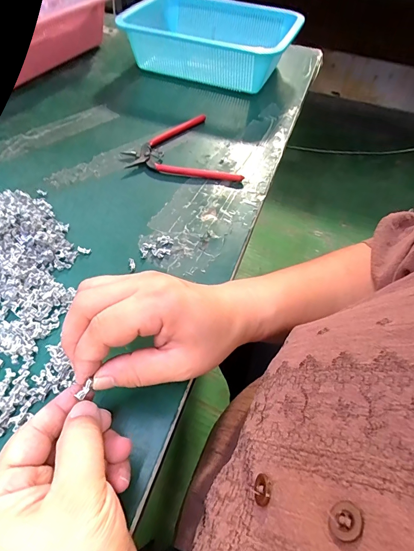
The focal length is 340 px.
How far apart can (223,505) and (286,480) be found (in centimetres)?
4.7

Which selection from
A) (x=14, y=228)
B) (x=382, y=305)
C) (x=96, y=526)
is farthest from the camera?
(x=14, y=228)

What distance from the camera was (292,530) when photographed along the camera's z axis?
0.133 metres

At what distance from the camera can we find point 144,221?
1.149 ft

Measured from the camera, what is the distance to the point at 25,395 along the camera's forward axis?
23.8 cm

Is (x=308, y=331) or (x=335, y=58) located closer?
(x=308, y=331)

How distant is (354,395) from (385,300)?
0.243 feet

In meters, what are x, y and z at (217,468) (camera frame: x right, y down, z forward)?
(0.009, 0.160, 0.284)

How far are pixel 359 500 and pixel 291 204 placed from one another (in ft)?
4.652

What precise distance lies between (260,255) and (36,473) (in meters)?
1.158

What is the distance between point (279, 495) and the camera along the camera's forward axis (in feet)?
0.478

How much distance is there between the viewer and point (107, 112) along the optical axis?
467 mm

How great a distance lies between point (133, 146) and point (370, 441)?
39.9 cm

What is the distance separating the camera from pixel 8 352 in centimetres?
25.6

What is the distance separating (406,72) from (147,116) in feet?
7.430

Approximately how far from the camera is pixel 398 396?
5.73 inches

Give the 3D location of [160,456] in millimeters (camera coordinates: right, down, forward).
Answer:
(-31, 119, 224)

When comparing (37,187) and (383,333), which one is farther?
(37,187)

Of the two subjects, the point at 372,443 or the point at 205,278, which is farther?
the point at 205,278

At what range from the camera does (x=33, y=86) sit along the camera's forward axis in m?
0.515

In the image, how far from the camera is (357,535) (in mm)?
123

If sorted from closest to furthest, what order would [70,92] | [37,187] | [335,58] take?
1. [37,187]
2. [70,92]
3. [335,58]

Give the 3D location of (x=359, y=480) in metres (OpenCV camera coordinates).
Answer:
(0.059, 0.080, 0.134)
